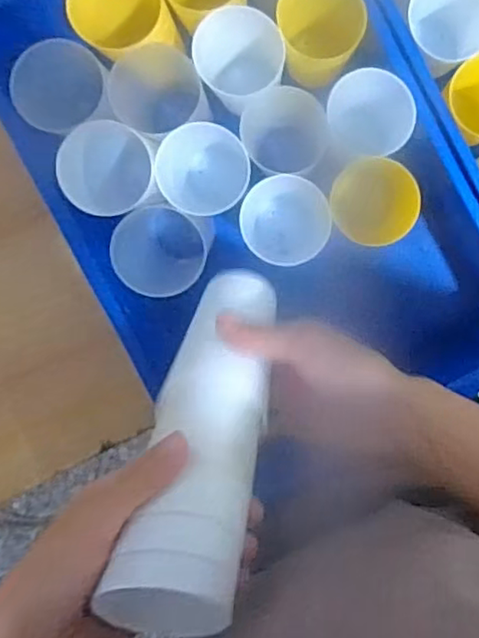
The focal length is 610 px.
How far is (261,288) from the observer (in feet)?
1.438

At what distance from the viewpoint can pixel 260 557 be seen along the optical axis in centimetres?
35.9

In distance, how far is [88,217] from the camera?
1.470ft

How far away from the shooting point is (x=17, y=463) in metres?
0.574

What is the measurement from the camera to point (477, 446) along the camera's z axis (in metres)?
0.363

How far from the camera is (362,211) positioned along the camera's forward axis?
1.408ft

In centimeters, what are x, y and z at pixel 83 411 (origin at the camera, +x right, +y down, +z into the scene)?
(-12.7, 7.5, 59.0)

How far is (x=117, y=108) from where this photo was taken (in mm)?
446

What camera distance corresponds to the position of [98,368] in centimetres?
59.3

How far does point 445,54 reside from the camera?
493 mm
